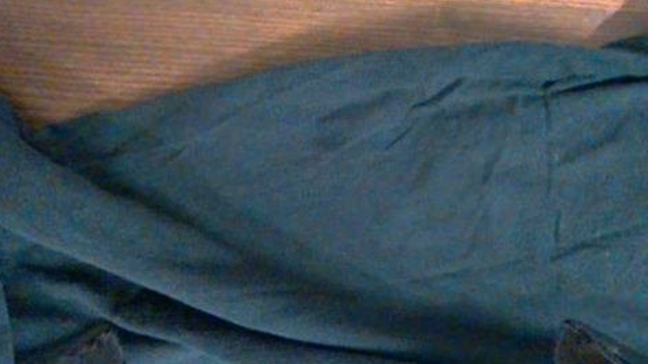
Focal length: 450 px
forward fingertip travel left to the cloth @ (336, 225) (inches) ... 4.4
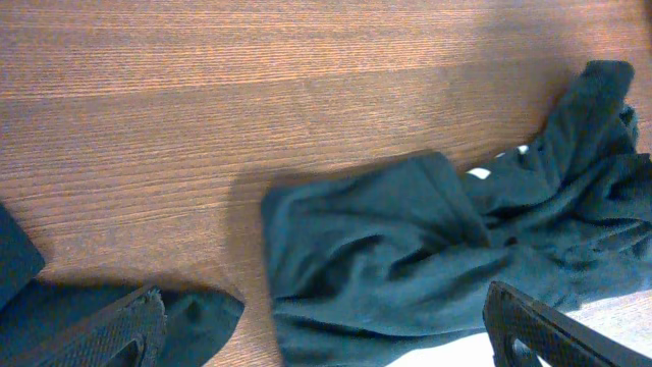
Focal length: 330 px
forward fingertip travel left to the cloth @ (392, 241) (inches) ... 6.6
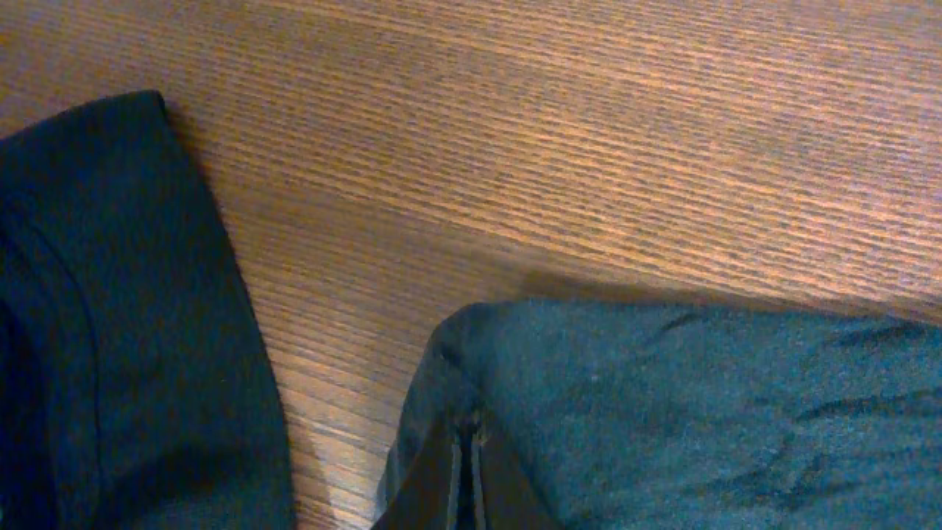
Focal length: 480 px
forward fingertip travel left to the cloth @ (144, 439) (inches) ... 1.4
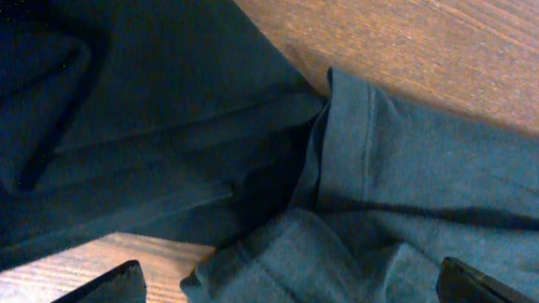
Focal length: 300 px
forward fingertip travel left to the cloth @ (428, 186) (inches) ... 2.5
